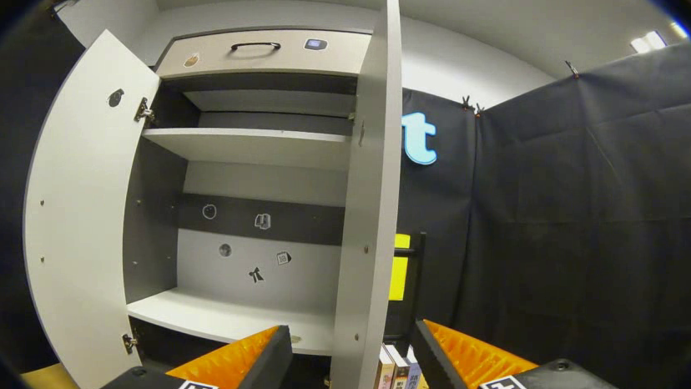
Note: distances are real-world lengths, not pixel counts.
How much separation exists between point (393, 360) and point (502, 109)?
1.247 metres

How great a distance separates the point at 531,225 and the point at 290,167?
34.39 inches

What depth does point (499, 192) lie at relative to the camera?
100.2 centimetres

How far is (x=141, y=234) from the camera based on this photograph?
19.10 inches

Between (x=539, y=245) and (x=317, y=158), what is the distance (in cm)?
82.1

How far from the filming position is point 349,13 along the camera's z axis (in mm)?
2043

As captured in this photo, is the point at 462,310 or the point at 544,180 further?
the point at 462,310

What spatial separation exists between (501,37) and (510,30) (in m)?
0.180

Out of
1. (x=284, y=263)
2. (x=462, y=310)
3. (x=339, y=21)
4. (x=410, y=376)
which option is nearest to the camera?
(x=410, y=376)

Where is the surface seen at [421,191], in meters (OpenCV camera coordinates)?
(0.320, -0.016, 1.108)

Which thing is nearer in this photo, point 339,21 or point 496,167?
point 496,167

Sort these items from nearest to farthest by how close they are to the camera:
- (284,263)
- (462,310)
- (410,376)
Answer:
(410,376) < (284,263) < (462,310)

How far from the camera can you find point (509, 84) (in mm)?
2123

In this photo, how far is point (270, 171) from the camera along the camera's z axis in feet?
2.483

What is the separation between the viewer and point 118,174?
378mm

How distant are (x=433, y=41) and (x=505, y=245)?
2185 mm

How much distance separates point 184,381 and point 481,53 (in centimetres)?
309.4

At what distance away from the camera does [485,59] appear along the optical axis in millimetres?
2134

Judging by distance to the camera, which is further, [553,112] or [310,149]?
[553,112]

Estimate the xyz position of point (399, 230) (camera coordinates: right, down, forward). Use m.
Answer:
(0.219, 0.167, 1.067)

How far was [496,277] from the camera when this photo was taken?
0.897 m

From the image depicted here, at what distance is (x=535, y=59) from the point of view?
221.4 cm

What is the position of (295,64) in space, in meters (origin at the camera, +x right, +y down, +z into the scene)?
(-0.104, -0.311, 0.500)
